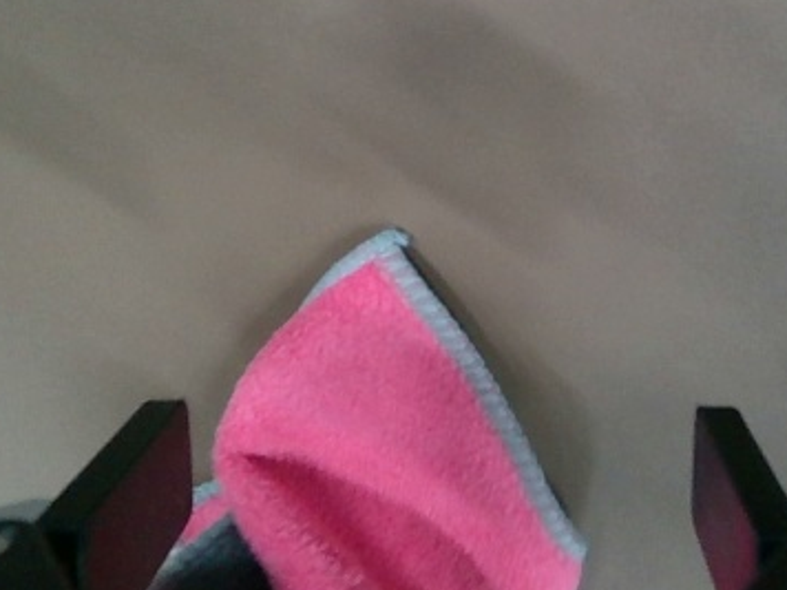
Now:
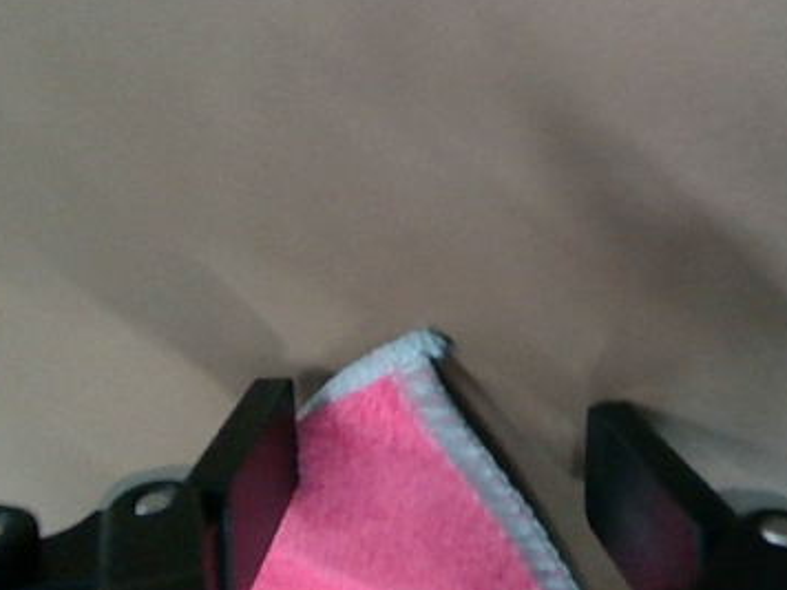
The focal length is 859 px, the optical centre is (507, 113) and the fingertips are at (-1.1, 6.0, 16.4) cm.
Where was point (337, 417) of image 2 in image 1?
[334, 293]
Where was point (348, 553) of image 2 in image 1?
[336, 400]
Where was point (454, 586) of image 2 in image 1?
[414, 419]
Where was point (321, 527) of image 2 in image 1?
[319, 380]
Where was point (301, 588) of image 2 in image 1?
[297, 438]
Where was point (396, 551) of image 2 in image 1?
[373, 396]
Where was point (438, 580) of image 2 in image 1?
[403, 416]
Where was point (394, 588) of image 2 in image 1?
[369, 429]
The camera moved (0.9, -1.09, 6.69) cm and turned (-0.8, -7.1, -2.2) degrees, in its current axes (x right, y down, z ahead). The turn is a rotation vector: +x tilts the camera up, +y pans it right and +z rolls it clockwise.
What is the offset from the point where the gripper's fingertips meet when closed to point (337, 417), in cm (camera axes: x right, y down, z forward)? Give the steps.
Match in image 1: (334, 293)
Lens distortion: small
Corrected for the turn = (334, 293) rotated by (0.8, 7.1, 2.2) degrees = (437, 273)
Shift in y = 273 - 417 = -144 px
Pixels from centre = 273 - 113 = 160 px
Depth = (focal length × move down - pixels from centre × move ahead) / shift = (859 × (-1.09) - 160 × 6.69) / (-144) = (-936.31 - 1070.4) / (-144) = -2006.71 / (-144) = 13.9 cm
Right of the camera = (x - centre x) × depth / focal length = (337 - 507) × 13.9 / 859 = -2.8 cm
Down from the camera = (y - centre y) × depth / focal length = (417 - 113) × 13.9 / 859 = 4.9 cm
Offset = (right, down, depth) - fingertips = (-2.8, 4.9, 13.9) - (-1.1, 6.0, 16.4) = (-1.7, -1.1, -2.5) cm
Between the fingers? maybe
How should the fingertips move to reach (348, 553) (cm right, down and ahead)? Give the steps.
Match in image 1: (336, 400)
Lens distortion: small
Corrected for the turn = (336, 400) rotated by (0.8, 7.1, 2.2) degrees = (435, 377)
Shift in y = 377 - 553 = -176 px
Pixels from centre = 377 - 113 = 264 px
Depth = (focal length × move down - pixels from centre × move ahead) / shift = (859 × (-1.09) - 264 × 6.69) / (-176) = (-936.31 - 1766.16) / (-176) = -2702.47 / (-176) = 15.4 cm
Right of the camera = (x - centre x) × depth / focal length = (348 - 507) × 15.4 / 859 = -2.9 cm
Down from the camera = (y - centre y) × depth / focal length = (553 - 113) × 15.4 / 859 = 7.9 cm
Offset = (right, down, depth) - fingertips = (-2.9, 7.9, 15.4) - (-1.1, 6.0, 16.4) = (-1.8, 1.9, -1.0) cm
Between the fingers? no
